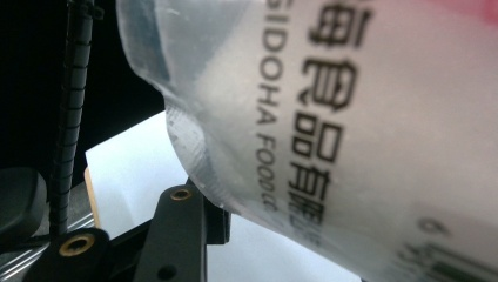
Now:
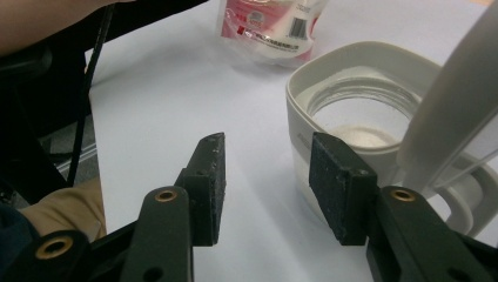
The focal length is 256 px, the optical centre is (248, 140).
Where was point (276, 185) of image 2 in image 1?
out of view
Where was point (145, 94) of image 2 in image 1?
hidden
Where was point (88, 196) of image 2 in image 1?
out of view
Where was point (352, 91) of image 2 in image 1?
out of view
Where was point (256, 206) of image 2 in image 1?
out of view
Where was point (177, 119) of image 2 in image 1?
out of view
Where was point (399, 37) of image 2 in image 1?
out of view
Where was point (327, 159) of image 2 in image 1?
on the gripper
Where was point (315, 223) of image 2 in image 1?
out of view
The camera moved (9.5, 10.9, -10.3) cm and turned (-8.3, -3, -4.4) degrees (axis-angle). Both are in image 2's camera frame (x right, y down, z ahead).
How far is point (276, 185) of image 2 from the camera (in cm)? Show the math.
In image 1: out of view, so can't triangulate
Depth: about 22.0 cm
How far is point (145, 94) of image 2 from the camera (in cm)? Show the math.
In image 1: hidden, so can't triangulate
Depth: about 35.1 cm
